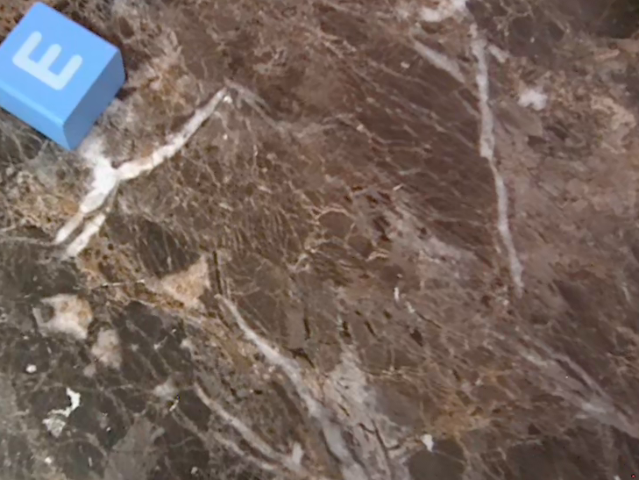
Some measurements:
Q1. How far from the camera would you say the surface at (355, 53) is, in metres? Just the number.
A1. 0.208

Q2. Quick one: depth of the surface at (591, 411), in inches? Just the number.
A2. 7.1

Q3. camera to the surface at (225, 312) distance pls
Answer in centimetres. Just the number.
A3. 16.8

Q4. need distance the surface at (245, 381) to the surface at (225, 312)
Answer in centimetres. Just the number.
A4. 1.9

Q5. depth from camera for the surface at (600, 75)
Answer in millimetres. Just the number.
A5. 223

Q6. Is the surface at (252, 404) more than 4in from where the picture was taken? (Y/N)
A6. Y

